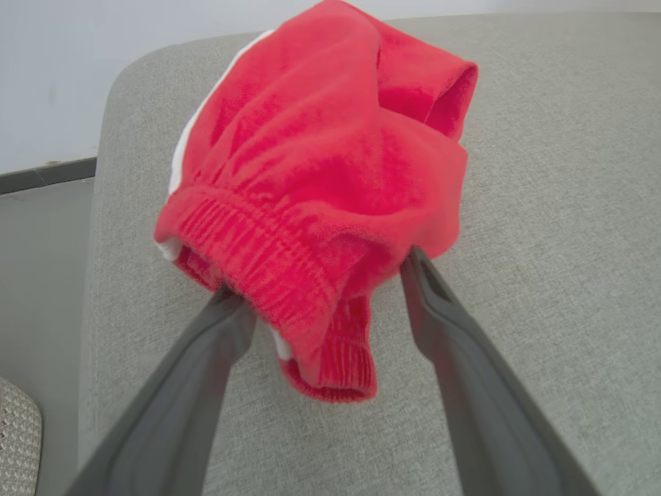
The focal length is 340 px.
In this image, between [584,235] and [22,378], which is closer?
[584,235]

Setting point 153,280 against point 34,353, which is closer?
point 153,280

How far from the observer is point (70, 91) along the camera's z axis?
1.944ft

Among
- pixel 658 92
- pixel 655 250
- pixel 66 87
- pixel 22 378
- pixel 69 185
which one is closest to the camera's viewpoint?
pixel 655 250

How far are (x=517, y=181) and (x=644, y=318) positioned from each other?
106 millimetres

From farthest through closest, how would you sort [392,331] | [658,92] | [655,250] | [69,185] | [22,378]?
[69,185], [22,378], [658,92], [655,250], [392,331]

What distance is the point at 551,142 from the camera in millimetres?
261

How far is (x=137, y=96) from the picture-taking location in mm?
277

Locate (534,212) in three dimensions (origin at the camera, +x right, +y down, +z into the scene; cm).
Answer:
(12.9, -2.2, 22.3)

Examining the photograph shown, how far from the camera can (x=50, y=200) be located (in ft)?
2.22

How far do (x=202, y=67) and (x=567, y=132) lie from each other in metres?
0.30

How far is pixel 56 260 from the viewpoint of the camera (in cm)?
59.8

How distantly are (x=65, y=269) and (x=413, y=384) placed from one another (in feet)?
2.19

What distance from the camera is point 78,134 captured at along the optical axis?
65.9 cm

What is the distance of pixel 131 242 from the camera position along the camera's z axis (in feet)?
0.65

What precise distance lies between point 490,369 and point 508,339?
0.13 metres

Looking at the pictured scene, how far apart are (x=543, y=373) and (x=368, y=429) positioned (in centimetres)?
9.4

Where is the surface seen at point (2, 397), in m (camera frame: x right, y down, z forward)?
(-0.365, 0.166, 0.353)

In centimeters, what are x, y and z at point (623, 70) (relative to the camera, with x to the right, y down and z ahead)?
(28.4, -17.2, 33.5)

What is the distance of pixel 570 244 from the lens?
0.21 metres

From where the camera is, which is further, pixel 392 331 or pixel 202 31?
pixel 202 31

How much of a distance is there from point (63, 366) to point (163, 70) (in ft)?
1.52

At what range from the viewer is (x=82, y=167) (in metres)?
0.71
